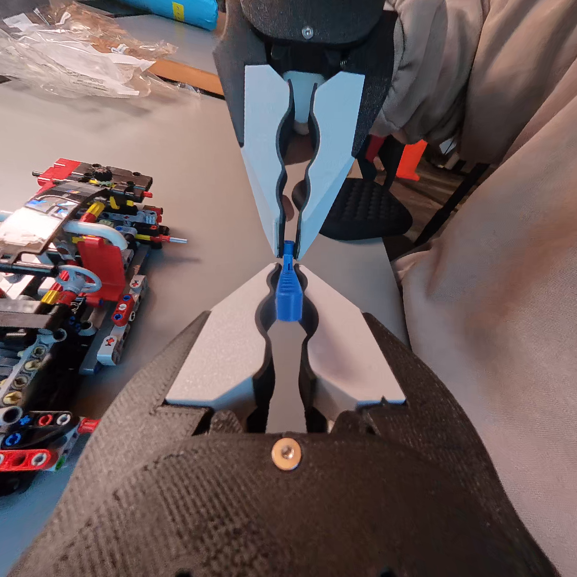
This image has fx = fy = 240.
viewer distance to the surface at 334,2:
120 mm
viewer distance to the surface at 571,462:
129 mm
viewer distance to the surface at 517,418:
152 mm
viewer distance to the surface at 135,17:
670 mm
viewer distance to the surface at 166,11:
741 mm
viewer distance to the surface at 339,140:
131 mm
